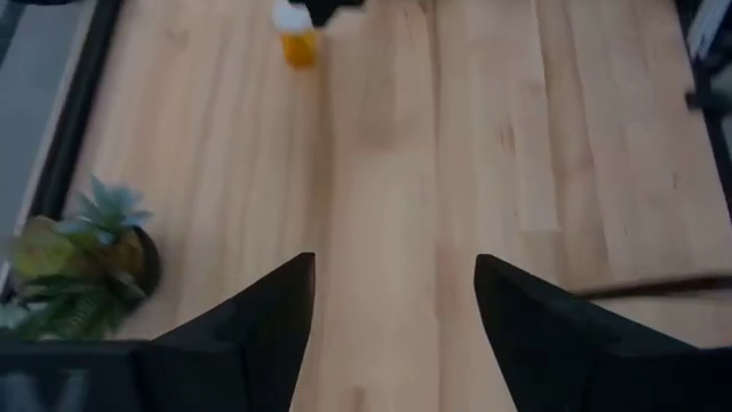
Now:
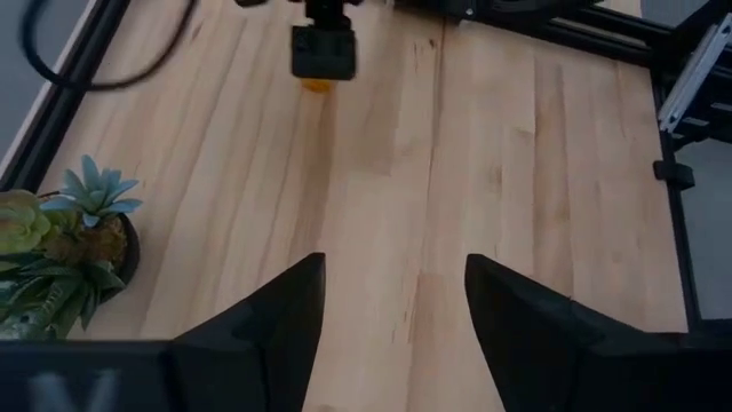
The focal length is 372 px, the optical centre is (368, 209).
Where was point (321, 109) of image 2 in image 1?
[318, 90]
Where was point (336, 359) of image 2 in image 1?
[363, 341]
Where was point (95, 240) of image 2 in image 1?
[113, 256]
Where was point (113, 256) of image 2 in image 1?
[133, 268]
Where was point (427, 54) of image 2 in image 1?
[418, 18]
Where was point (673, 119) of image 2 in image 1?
[704, 41]
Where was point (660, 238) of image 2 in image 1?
[700, 175]
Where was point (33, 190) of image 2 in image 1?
[57, 213]
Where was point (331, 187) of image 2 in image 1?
[336, 171]
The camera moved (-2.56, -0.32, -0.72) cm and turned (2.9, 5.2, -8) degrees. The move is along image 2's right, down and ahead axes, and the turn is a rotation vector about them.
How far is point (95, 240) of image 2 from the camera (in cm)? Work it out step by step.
Same point in image 1: (113, 256)
Lens distortion: small
Without the rotation = (113, 256) rotated by (-2.9, -5.2, 8) degrees = (52, 238)
Disparity in x = 52 - 95 = -43 px
Pixels from centre = 52 - 368 = -316 px
Depth = (focal length * move right - pixels from centre * move ahead) / disparity = (372 * (-2.56) - (-316) * (-0.72)) / (-43) = (-952.32 - 227.52) / (-43) = -1179.84 / (-43) = 27.4 cm
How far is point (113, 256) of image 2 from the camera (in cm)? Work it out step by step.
Same point in image 1: (133, 268)
Lens distortion: small
Without the rotation = (133, 268) rotated by (-2.9, -5.2, 8) degrees = (73, 254)
Disparity in x = 73 - 113 = -40 px
Pixels from centre = 73 - 368 = -295 px
Depth = (focal length * move right - pixels from centre * move ahead) / disparity = (372 * (-2.56) - (-295) * (-0.72)) / (-40) = (-952.32 - 212.4) / (-40) = -1164.72 / (-40) = 29.1 cm
